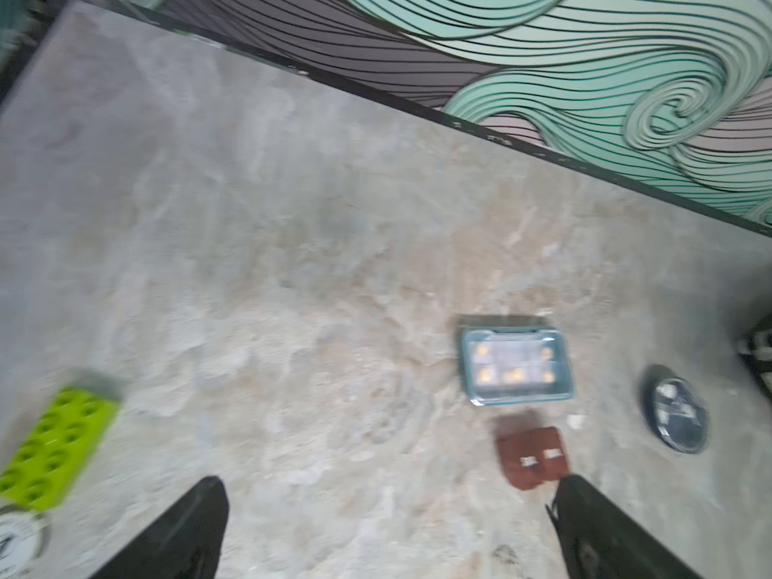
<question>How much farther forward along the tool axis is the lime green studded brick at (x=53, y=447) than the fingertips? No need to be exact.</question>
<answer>Along the tool axis, the lime green studded brick at (x=53, y=447) sits beyond the tool tip by 0.09 meters.</answer>
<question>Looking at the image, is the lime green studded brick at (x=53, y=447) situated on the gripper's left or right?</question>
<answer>In this image, the lime green studded brick at (x=53, y=447) sits on the gripper's left.</answer>
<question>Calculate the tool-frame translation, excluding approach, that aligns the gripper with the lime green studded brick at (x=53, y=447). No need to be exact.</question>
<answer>In the gripper's own frame, pointing the fingers straight at the lime green studded brick at (x=53, y=447) calls for a shift of 0.22 meters left and 0.09 meters down.</answer>
